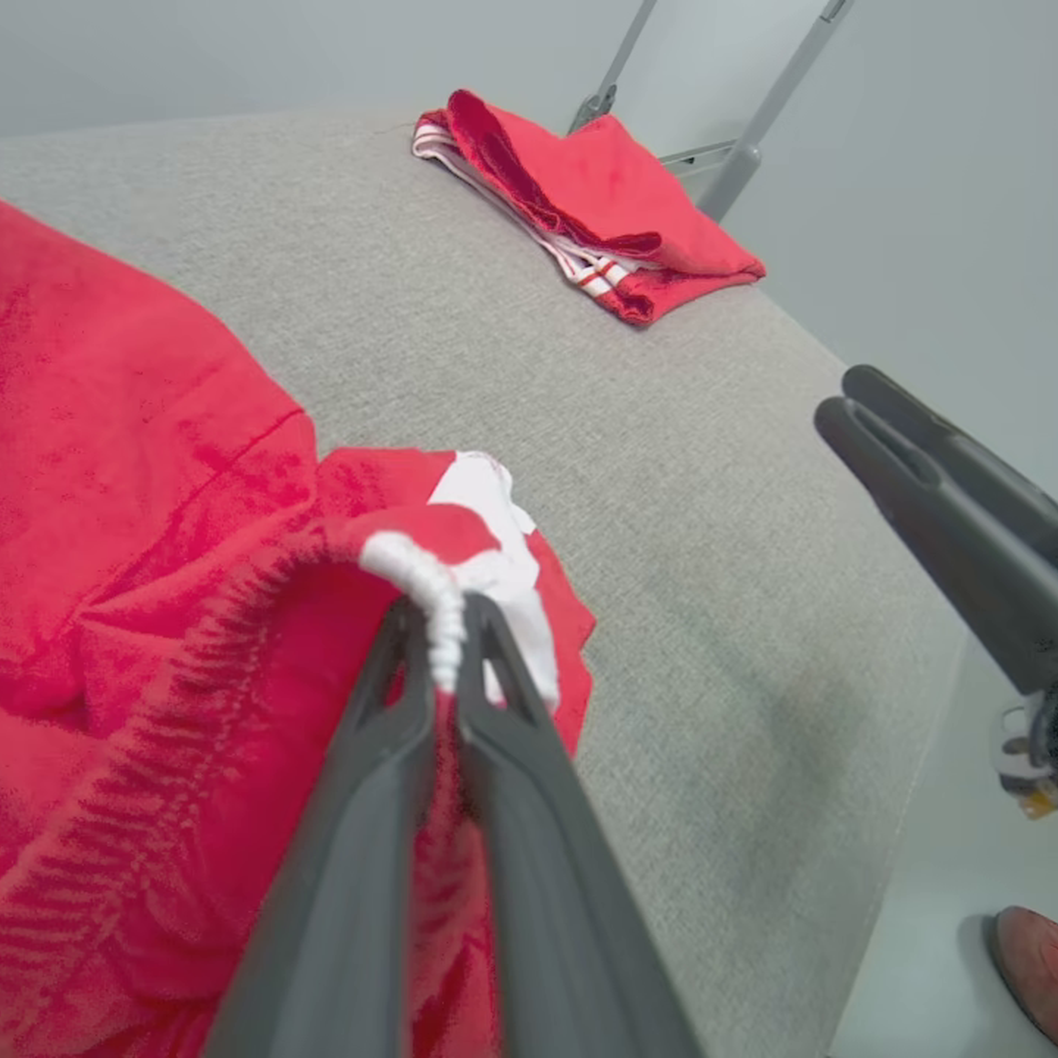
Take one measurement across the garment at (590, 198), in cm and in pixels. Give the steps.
Physical span ≈ 18.6 cm
Edges: (461, 91), (705, 293)
Span in pixels = √((705 - 461)² + (293 - 91)²) = 317 px
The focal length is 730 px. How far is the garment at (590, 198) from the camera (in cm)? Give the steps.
Distance = focal length × physical span / span in pixels = 730 × 18.6 / 317 = 42.8 cm
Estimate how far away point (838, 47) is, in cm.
87.5
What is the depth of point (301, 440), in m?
0.194
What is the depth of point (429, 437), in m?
0.279
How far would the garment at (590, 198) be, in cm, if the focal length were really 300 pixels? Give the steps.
Distance = focal length × physical span / span in pixels = 300 × 18.6 / 317 = 17.6 cm
